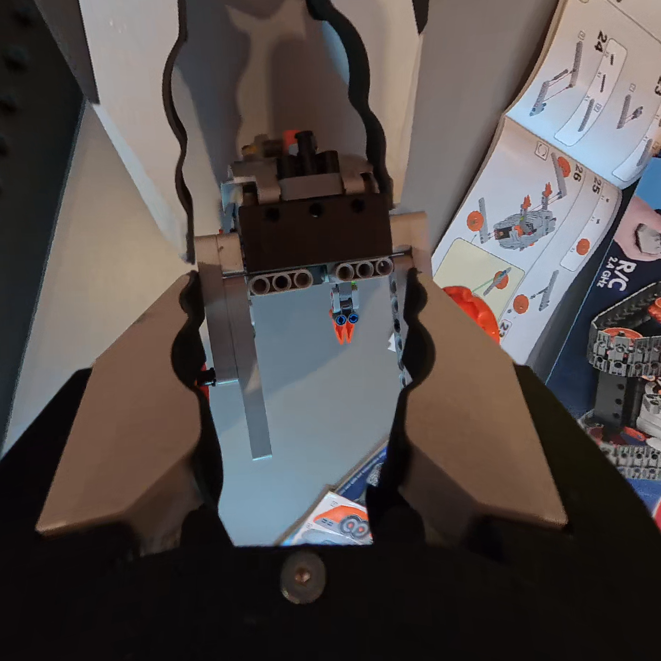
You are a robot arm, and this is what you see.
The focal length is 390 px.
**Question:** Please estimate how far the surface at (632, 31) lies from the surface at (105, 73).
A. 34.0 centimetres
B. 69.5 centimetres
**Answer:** A

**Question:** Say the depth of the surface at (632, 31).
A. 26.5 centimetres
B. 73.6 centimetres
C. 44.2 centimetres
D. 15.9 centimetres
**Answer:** A

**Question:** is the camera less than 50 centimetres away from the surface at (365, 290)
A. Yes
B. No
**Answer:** A

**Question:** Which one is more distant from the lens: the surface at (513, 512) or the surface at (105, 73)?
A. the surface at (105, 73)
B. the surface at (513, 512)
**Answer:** A

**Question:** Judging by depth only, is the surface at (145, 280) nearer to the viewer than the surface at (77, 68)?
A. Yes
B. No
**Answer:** B

